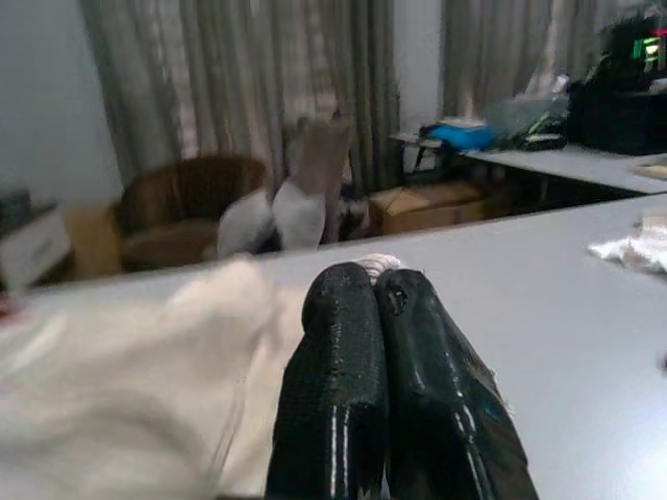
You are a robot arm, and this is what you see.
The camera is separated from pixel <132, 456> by 11 inches.
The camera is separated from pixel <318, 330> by 3 inches.
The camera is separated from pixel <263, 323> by 16 inches.
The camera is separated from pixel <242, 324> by 16 inches.
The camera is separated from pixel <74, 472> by 10 inches.
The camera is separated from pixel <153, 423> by 11 inches.
